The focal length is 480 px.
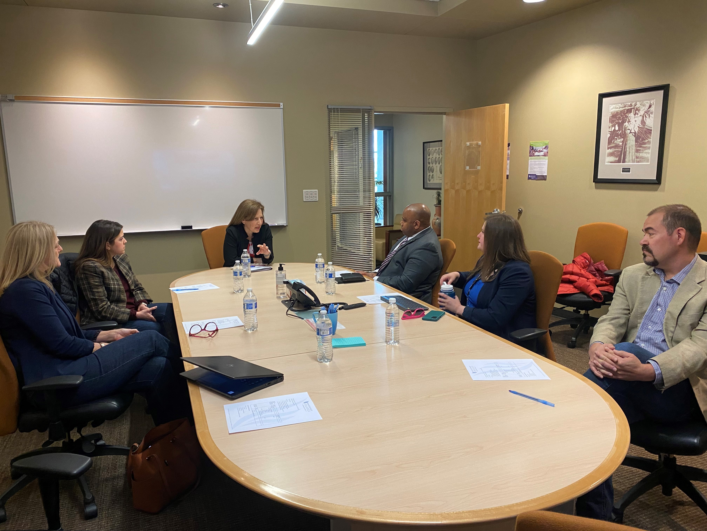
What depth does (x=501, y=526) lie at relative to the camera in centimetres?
107

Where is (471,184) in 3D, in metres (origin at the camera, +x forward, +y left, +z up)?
(5.45, -1.33, 0.91)

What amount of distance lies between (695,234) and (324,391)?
1628 millimetres

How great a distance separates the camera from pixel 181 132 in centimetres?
462

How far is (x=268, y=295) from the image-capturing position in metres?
3.05

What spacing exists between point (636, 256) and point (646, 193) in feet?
1.73

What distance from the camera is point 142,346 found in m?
2.27

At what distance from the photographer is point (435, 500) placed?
1060 millimetres

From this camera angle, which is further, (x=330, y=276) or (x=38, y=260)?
(x=330, y=276)

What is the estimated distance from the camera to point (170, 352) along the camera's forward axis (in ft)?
8.48

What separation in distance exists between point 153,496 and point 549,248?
426 centimetres

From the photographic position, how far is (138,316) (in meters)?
3.24

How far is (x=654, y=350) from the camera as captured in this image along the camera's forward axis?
2.03 metres

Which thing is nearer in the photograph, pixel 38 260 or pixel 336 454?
pixel 336 454

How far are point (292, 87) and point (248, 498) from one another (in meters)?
3.96

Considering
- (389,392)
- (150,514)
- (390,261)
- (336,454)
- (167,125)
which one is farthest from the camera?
(167,125)

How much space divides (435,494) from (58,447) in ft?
7.62

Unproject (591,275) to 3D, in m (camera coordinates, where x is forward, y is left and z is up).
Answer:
(4.12, -2.02, -0.09)

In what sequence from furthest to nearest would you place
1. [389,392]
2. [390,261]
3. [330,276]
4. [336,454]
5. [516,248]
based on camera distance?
[390,261] → [330,276] → [516,248] → [389,392] → [336,454]

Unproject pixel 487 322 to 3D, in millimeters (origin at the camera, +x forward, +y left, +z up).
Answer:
(2473, -686, -290)

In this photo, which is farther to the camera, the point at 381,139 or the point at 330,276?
the point at 381,139

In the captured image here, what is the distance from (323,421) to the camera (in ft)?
4.64

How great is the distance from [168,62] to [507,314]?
3.87m
